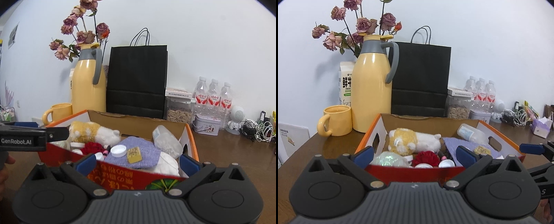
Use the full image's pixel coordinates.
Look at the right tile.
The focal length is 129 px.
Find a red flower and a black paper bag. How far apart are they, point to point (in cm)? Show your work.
Red flower: at (428, 157), depth: about 24.5 cm
Black paper bag: at (421, 81), depth: about 50.5 cm
Gap across the image: about 22.1 cm
Depth gap = 50.5 - 24.5 = 26.0 cm
Distance = sqrt(gap across the image^2 + depth gap^2) = sqrt(22.1^2 + 26.0^2) = 34.1 cm
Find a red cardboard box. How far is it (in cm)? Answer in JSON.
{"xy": [416, 171], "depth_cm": 16.0}
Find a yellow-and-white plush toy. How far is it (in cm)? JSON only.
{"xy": [412, 141], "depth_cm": 24.2}
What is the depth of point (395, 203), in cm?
4.6
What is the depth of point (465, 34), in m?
0.549
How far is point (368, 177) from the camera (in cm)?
6.4
